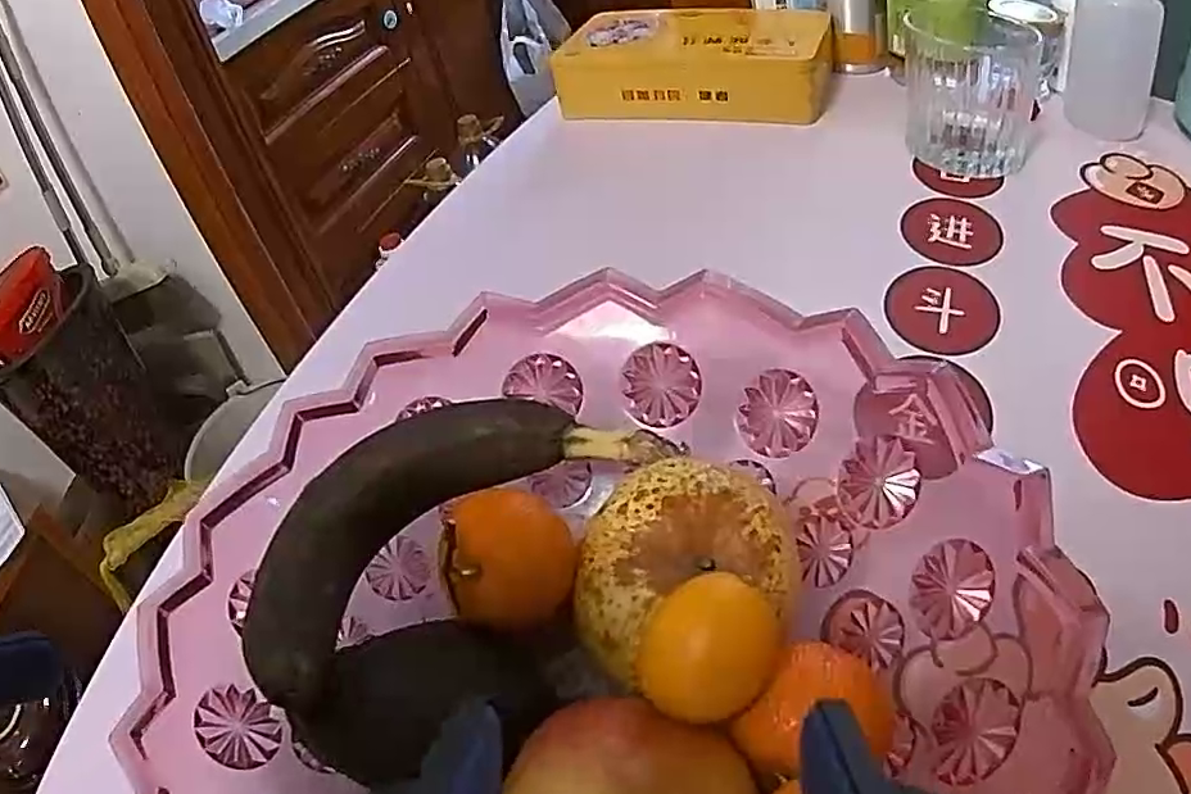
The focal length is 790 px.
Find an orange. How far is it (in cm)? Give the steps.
Position in the image: (712, 635)
Opposite edges: (673, 717), (742, 579)
Span in pixels = √((742 − 673)² + (717 − 579)²) = 154 px
Actual span ≈ 3.6 cm
Depth = focal length × actual span / span in pixels = 790 × 3.6 / 154 = 18.5 cm
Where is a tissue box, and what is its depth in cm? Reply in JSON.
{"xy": [692, 62], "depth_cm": 44.6}
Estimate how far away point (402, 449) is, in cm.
24.3
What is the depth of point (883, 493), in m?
0.23
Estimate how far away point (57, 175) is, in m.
0.91
